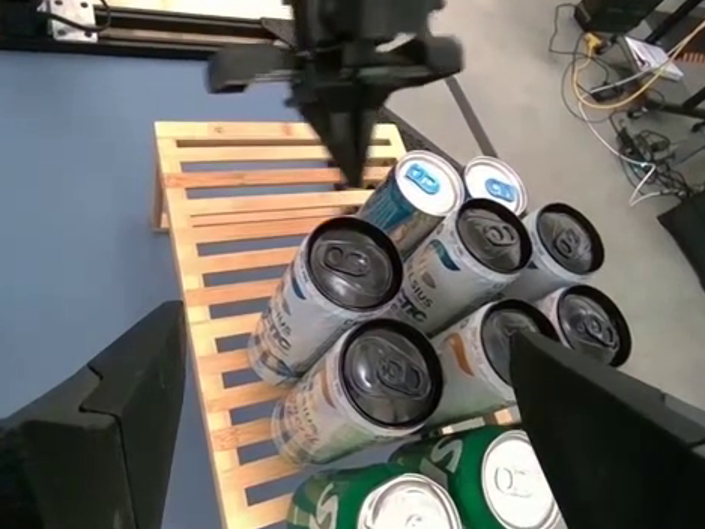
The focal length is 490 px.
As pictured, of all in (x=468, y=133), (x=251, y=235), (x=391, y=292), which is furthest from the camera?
(x=468, y=133)

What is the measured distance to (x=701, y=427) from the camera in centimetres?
6.3

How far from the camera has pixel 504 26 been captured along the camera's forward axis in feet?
9.000

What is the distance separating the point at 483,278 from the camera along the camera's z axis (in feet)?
0.950

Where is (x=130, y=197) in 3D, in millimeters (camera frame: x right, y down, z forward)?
(-261, -78, 559)

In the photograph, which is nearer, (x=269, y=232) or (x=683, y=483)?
(x=683, y=483)

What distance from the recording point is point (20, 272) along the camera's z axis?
1.561 ft

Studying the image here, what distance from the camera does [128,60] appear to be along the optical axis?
0.640m

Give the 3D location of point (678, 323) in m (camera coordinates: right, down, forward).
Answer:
(1.386, 0.253, 2.098)

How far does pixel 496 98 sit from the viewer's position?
238.9cm

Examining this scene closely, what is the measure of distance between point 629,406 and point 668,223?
9.237ft

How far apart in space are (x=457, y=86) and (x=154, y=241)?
2.066m

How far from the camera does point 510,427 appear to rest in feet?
0.915

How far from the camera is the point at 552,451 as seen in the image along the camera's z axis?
88 mm

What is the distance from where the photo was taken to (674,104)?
9.162ft

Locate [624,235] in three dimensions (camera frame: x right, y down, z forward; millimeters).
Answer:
(1243, -134, 2257)

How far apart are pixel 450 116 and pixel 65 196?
1927 mm

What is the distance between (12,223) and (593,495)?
1.902ft

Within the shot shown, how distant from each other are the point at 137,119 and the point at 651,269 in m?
2.282

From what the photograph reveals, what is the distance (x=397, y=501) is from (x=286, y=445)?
107mm

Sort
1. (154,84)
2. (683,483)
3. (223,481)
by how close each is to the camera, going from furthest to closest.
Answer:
(154,84)
(223,481)
(683,483)

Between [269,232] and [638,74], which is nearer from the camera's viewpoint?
[269,232]

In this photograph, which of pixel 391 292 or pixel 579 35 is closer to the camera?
pixel 391 292
